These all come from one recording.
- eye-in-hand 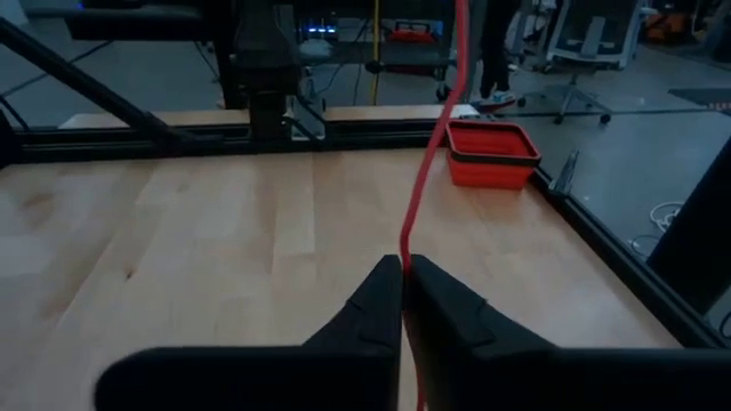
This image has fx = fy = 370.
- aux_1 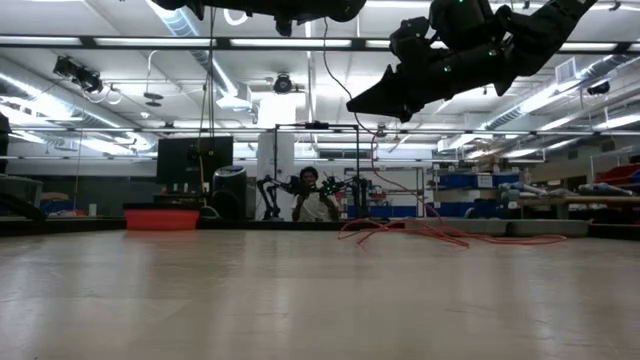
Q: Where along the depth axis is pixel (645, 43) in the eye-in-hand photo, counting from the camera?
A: 455.6 cm
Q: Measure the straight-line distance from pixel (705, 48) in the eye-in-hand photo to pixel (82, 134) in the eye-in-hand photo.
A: 553.2 cm
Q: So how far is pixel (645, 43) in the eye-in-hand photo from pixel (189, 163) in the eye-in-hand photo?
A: 582.2 cm
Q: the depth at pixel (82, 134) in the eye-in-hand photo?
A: 53.4 cm
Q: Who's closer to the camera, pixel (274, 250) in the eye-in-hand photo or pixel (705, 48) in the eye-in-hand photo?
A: pixel (274, 250) in the eye-in-hand photo
